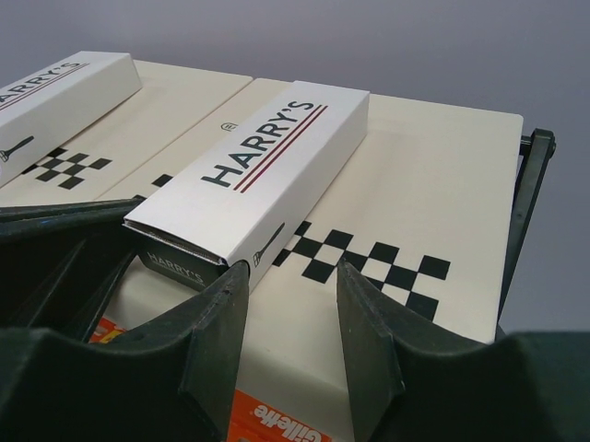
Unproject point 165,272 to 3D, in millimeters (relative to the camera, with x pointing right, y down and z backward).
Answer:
(-60, 22, -168)

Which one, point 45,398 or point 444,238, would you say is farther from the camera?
point 444,238

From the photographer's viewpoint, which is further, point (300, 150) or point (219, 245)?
point (300, 150)

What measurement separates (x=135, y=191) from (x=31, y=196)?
6.8 centimetres

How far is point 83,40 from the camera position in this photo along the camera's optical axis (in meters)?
0.44

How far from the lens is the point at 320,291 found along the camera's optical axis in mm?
164

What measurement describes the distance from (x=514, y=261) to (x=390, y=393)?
217 millimetres

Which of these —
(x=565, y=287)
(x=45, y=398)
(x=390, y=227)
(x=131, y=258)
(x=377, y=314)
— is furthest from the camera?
(x=565, y=287)

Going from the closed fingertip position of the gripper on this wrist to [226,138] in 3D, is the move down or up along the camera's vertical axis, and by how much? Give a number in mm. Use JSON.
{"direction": "up", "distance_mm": 67}

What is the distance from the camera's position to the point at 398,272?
0.17m

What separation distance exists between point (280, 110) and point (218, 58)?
0.22 meters

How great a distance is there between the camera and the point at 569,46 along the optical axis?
0.28 metres

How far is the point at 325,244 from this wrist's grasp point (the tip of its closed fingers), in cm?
4.2

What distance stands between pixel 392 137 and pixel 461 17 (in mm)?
133

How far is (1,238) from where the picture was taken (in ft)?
0.39

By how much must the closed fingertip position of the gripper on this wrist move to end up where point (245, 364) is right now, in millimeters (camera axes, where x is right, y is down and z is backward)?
(-18, 36, 6)

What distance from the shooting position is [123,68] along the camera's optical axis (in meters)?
0.32

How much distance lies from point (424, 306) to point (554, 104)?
0.27 m

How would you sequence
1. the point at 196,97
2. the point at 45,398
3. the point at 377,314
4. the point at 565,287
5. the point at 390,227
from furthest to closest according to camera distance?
the point at 565,287
the point at 196,97
the point at 390,227
the point at 377,314
the point at 45,398

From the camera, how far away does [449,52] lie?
311 millimetres

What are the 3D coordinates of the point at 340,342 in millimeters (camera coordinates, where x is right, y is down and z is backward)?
(18, 47, -144)

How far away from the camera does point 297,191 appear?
17.8 centimetres

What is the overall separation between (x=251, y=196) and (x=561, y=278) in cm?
42.6

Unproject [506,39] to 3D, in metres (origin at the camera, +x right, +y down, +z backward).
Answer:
(0.172, -0.151, -0.291)

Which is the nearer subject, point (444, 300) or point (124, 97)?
point (444, 300)

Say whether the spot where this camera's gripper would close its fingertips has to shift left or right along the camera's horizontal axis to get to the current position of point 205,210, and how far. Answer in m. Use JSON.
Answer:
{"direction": "left", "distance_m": 0.037}

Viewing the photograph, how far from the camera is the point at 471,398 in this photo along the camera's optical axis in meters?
0.04
